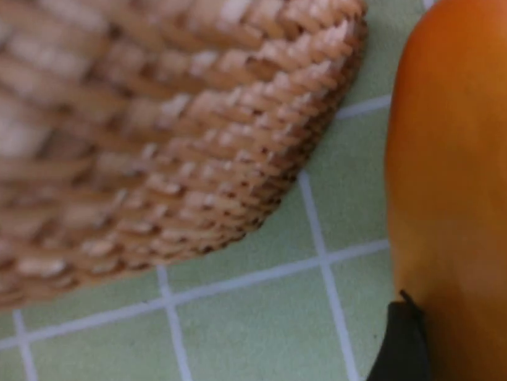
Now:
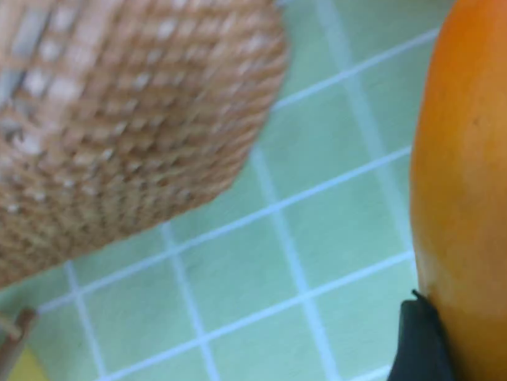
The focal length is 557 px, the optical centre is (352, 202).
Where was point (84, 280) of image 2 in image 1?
[36, 325]
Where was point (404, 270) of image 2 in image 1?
hidden
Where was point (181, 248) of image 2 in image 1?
[181, 295]
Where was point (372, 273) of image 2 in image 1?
hidden
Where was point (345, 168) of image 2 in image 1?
hidden
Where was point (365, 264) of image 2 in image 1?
hidden
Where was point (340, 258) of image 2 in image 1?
hidden
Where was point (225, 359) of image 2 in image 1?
out of view
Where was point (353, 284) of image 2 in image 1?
out of view
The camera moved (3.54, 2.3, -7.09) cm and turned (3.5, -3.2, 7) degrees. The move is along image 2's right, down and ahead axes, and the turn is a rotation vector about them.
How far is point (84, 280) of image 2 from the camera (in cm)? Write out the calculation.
Same point in image 1: (36, 325)
Lens distortion: small
With the camera's turn undone = (36, 325) rotated by (-3.5, 3.2, -7) degrees = (90, 393)
Shift in y = 393 - 280 = 113 px
Pixels from centre = 393 - 202 = 191 px
Depth = (focal length * move down - pixels from centre * move ahead) / shift = (557 * 2.3 - 191 * (-7.09)) / 113 = (1281.1 - (-1354.19)) / 113 = 2635.29 / 113 = 23.3 cm
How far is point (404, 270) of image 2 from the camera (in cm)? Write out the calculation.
Same point in image 1: hidden, so can't triangulate
Estimated depth ≈ 22.0 cm
